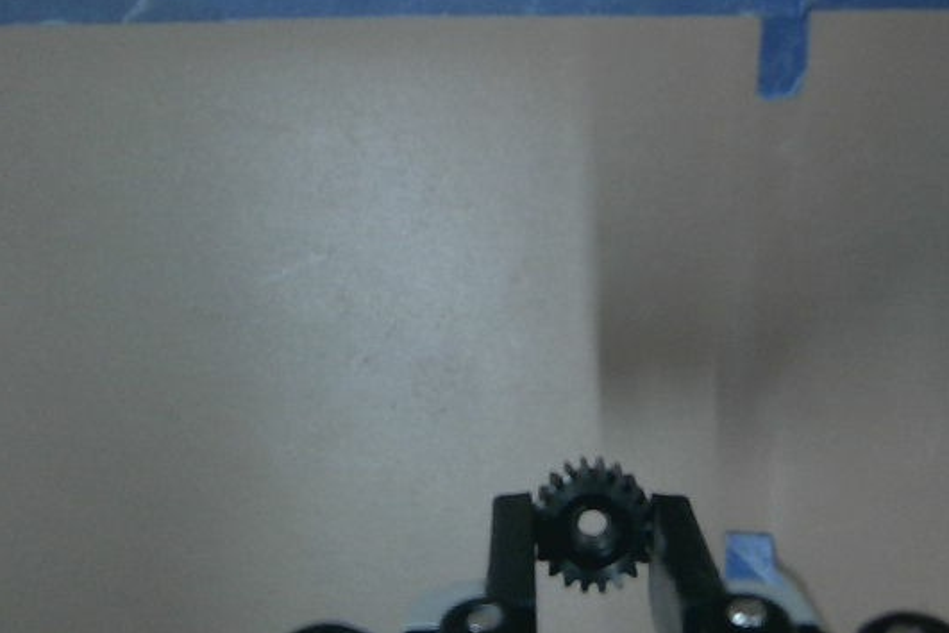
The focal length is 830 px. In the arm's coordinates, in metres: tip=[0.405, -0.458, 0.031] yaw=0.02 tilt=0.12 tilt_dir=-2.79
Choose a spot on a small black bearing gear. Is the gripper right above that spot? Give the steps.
Small black bearing gear: at (594, 515)
Spot straight below the gripper: (590, 548)
Offset right in the picture ≈ 0.001 m
Offset up in the picture ≈ 0.003 m
Picture right, in the arm's axes = (cos(yaw), sin(yaw)) = (cos(0.02), sin(0.02)) = (1.000, 0.020)
Picture up, in the arm's axes = (-sin(yaw), cos(yaw)) = (-0.020, 1.000)
Move = offset right × picture right + offset up × picture up = 0.001 × (1.000, 0.020) + 0.003 × (-0.020, 1.000) = (0.001, 0.003) m
Target = tip + move = (0.405, -0.458) + (0.001, 0.003) = (0.406, -0.455) m
Distance to move = √(0.001² + 0.003²) = 0.003 m
Lined up (within 0.02 m)? 0.003 < 0.02, so yes
